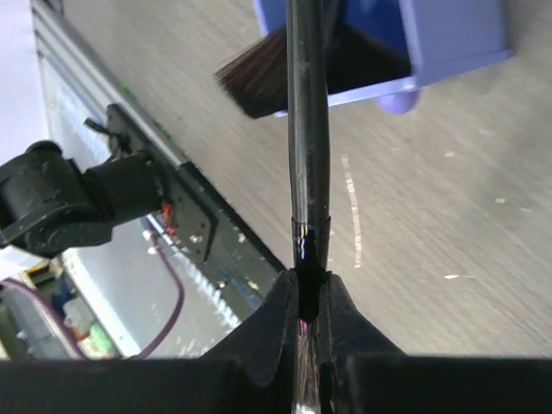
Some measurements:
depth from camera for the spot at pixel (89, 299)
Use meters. 0.934 m.
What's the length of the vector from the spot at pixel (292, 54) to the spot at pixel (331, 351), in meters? 0.079 m.
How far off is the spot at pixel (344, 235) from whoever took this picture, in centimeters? 30.6 cm.
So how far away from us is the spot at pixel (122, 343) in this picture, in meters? 0.868 m.
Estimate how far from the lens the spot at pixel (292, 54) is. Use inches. 4.8 in.
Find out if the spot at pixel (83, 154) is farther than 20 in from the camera Yes.
